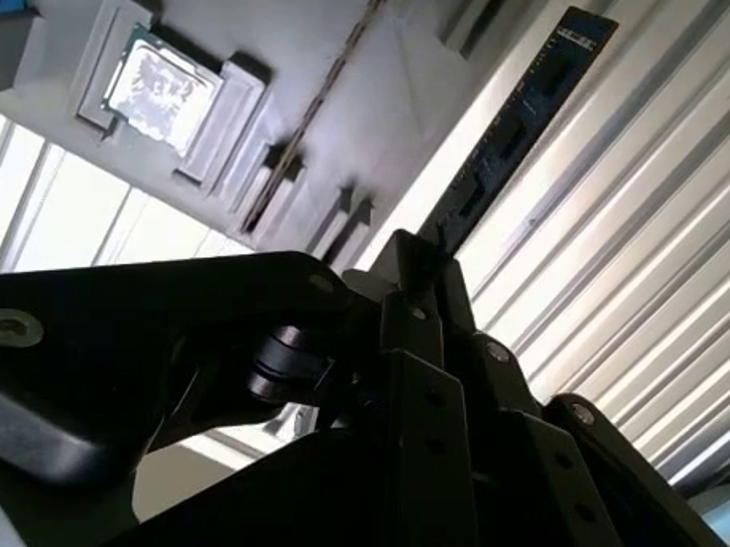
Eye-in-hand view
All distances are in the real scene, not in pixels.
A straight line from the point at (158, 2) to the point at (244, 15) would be 0.03 meters long.
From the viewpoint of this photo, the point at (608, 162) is 0.28 meters away.
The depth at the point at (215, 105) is 0.25 meters.
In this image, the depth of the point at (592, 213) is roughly 0.29 meters.
